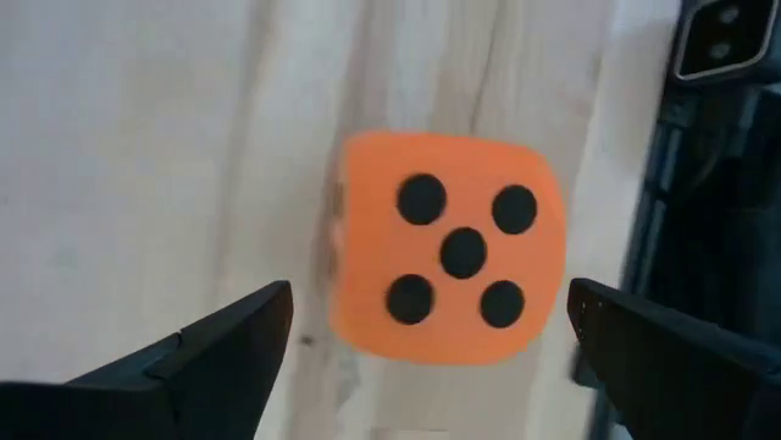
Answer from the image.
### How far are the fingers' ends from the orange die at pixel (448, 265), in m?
0.02 m

